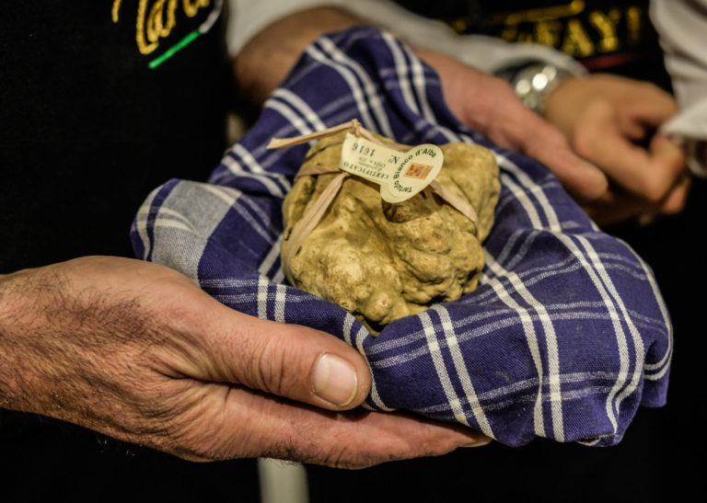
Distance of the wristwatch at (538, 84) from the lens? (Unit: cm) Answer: 41.7 cm.
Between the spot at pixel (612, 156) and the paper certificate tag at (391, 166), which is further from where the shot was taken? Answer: The spot at pixel (612, 156).
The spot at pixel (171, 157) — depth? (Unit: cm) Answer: 35.0 cm.
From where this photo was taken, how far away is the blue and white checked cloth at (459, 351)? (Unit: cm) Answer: 25.2 cm.
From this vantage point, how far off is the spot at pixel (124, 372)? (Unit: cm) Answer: 24.9 cm.
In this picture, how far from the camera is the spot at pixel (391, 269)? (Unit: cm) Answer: 26.8 cm.
